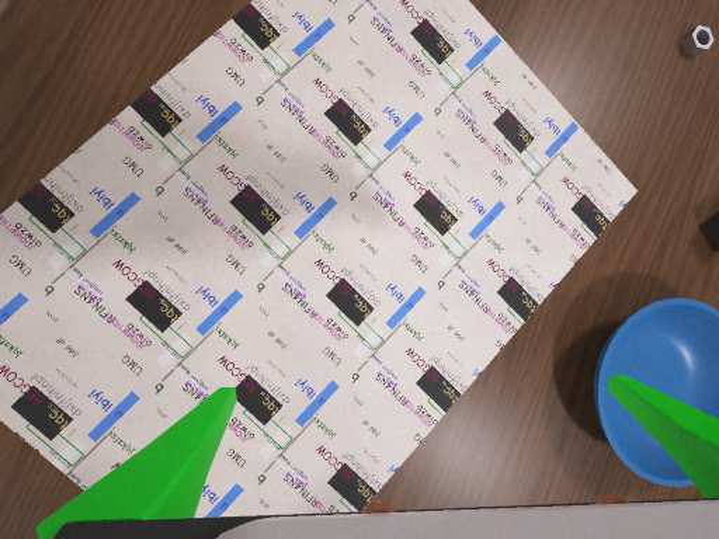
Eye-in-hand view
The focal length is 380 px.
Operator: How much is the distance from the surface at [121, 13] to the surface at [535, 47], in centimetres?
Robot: 20.8 cm.
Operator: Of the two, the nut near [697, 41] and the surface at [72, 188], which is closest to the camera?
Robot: The surface at [72, 188].
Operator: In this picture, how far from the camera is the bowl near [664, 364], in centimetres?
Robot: 21.1 cm.
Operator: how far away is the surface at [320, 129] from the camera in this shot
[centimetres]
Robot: 18.8 cm.
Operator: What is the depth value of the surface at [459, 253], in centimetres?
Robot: 19.8 cm.
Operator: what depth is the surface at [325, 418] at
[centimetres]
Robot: 18.4 cm.
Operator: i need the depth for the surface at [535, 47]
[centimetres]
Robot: 20.9 cm.
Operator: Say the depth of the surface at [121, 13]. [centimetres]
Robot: 17.5 cm.
